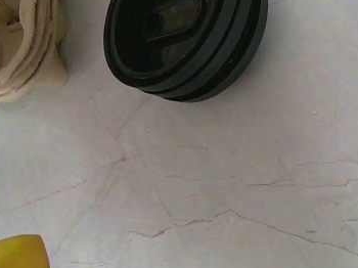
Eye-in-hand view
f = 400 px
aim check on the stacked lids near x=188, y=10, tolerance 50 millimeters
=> Yes.
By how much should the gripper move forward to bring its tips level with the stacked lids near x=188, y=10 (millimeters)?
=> 144
